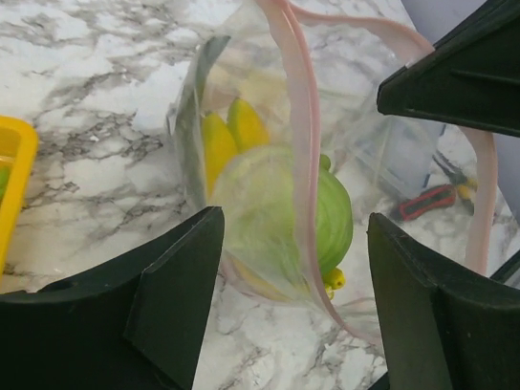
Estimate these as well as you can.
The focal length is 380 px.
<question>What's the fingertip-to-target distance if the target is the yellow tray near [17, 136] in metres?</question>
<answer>0.301</answer>
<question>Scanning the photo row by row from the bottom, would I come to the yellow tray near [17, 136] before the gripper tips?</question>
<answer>no</answer>
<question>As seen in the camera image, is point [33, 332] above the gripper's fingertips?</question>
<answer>no</answer>
